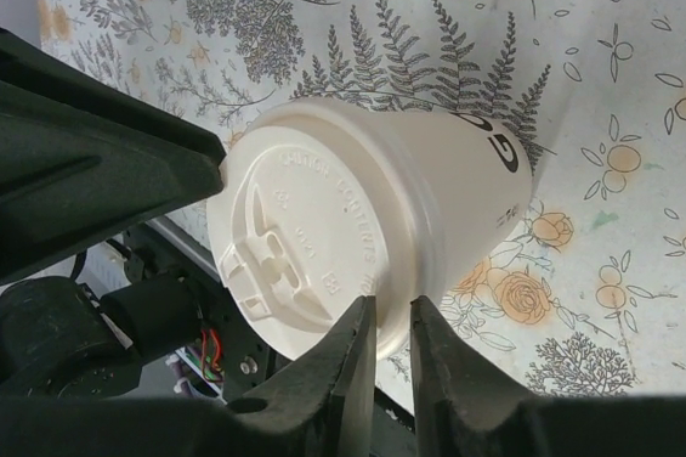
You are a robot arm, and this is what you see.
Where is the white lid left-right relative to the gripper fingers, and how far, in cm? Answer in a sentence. The lateral move that lines the hand up with the white lid is 3.1 cm left.
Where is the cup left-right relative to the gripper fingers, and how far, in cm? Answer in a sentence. The lateral move that lines the hand up with the cup is 0.8 cm left.
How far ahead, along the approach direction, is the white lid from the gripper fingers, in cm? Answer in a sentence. To be level with the white lid, the gripper must still advance 2.6 cm.
